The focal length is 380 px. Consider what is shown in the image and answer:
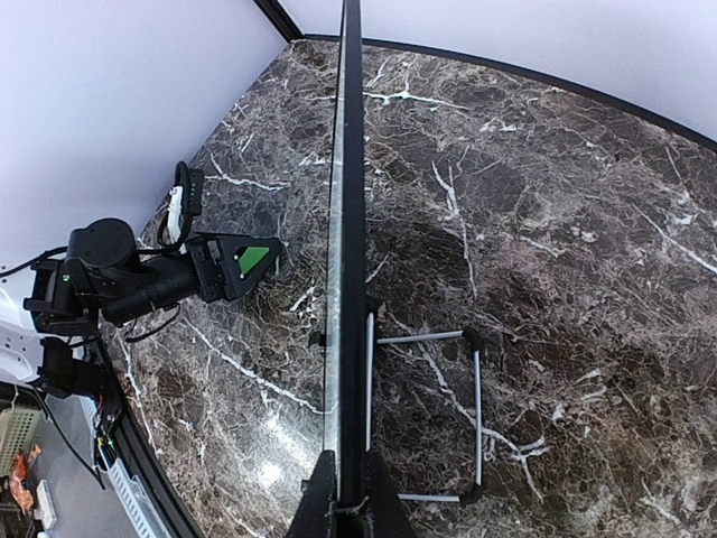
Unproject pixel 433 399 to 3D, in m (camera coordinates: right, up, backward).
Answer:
(0.077, -0.118, -0.331)

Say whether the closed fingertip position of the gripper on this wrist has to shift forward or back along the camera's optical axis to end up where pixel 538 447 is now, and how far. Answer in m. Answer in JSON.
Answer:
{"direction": "forward", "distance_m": 0.179}

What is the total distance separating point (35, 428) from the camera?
0.661 metres

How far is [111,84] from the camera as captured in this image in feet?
1.760

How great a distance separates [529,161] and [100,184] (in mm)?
700

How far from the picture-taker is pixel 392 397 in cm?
34.8

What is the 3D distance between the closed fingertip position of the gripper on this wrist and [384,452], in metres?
0.267

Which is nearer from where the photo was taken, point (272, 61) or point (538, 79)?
point (538, 79)

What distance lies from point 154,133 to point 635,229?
76.3 centimetres

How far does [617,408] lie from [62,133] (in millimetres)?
846

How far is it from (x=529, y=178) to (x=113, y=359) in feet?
2.259

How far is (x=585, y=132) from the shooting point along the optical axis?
0.347 meters

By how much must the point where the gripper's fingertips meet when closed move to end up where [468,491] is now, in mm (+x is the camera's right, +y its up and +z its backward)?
(104, -139, -190)

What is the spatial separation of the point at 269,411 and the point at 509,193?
34.8 centimetres

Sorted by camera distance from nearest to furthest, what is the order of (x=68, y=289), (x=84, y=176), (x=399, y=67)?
1. (x=68, y=289)
2. (x=399, y=67)
3. (x=84, y=176)

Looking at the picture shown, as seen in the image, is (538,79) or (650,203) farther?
(538,79)

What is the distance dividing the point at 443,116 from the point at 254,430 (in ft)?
1.433

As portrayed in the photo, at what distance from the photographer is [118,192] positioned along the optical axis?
63.7 centimetres

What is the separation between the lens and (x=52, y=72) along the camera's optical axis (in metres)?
0.448

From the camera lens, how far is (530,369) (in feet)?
0.985

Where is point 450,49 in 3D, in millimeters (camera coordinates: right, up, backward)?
(152, 327, -494)

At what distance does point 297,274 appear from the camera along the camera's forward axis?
454 mm

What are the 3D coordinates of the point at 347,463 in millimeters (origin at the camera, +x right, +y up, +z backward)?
(0, -41, -74)

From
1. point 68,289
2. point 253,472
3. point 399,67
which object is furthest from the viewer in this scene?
point 399,67

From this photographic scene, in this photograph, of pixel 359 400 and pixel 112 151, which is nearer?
pixel 359 400

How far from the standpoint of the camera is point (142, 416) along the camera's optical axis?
1.622 feet

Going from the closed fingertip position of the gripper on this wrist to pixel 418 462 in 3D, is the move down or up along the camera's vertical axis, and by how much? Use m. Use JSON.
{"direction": "down", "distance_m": 0.122}
